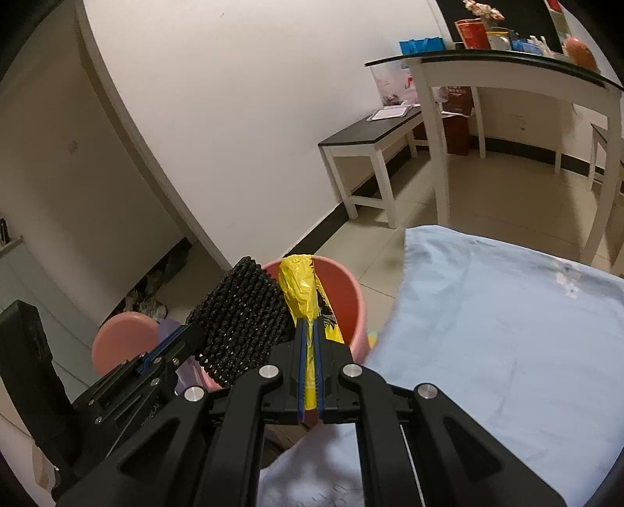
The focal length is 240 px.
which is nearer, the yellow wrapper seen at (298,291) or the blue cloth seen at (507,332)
the yellow wrapper
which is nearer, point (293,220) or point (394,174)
point (293,220)
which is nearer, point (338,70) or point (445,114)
point (338,70)
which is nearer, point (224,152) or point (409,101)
point (224,152)
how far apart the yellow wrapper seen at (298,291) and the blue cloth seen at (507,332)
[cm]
approx. 22.5 cm
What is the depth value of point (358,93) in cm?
approx. 107.1 cm
